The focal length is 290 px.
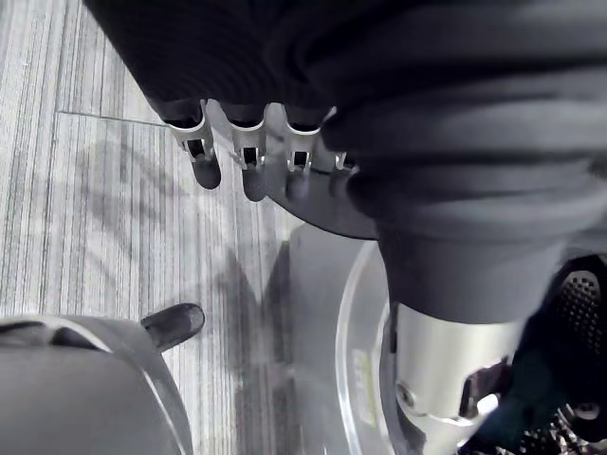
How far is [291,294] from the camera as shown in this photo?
0.62 m

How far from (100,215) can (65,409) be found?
0.49 m

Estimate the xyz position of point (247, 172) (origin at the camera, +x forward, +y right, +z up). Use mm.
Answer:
(151, -34, 33)

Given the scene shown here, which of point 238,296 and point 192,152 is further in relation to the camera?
point 238,296

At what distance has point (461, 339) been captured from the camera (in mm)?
78

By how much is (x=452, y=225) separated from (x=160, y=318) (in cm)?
53.7

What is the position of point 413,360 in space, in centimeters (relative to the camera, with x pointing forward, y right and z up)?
(9.1, 3.3, -3.9)

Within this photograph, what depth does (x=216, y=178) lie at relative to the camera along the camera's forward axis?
0.553ft

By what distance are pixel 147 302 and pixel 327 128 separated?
56.8 centimetres

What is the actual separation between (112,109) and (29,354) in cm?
57.2

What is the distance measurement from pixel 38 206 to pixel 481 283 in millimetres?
671

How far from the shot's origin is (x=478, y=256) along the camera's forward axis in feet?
0.20

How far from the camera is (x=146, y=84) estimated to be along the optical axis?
7.0 cm

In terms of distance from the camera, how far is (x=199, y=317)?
1.755 ft

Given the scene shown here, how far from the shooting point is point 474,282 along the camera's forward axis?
0.07m

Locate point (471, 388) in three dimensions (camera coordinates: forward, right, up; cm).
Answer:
(8.6, 4.8, -4.5)

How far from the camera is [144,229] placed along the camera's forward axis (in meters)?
0.54

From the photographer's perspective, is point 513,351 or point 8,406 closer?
point 513,351

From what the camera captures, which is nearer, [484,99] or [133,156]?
[484,99]

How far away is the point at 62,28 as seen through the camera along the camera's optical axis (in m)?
0.56

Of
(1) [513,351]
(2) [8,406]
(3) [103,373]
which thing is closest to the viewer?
(1) [513,351]

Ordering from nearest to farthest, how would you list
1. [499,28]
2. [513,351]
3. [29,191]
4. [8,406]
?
[499,28]
[513,351]
[8,406]
[29,191]

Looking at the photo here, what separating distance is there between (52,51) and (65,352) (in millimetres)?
675
